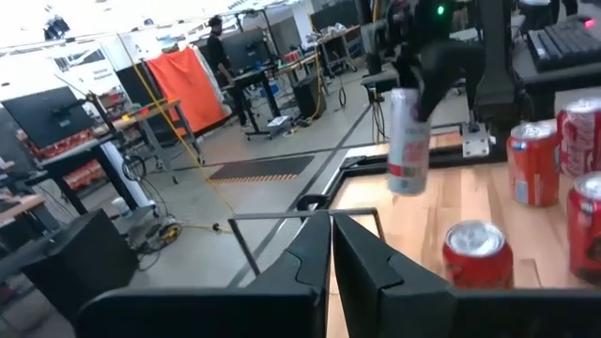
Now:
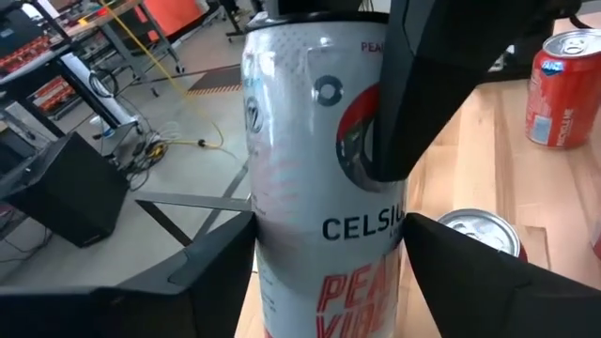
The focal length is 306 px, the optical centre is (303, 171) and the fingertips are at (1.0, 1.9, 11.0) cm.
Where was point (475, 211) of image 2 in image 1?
[472, 222]
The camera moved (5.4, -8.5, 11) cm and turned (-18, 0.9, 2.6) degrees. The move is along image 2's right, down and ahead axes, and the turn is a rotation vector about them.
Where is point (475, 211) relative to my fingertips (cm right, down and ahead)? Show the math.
In image 1: (472, 222)
Lens distortion: small
Without the rotation = (472, 222) rotated by (18, -0.9, -2.6) degrees = (466, 117)
Parallax in y = 117 − 211 = -94 px
Pixels from centre = 117 − 171 = -54 px
Depth = (focal length × move down − pixels from centre × move ahead) ÷ parallax = (306 × (-8.5) − (-54) × 11) ÷ (-94) = (-2601 − (-594)) ÷ (-94) = -2007 ÷ (-94) = 21.4 cm
Right of the camera ≈ 12.2 cm
Down from the camera ≈ 2.8 cm
From the fingertips = (right, down, depth) − fingertips = (12.2, 2.8, 21.4) − (1.0, 1.9, 11.0) = (11.2, 0.9, 10.4) cm
Would the fingertips close on that exact spot? no
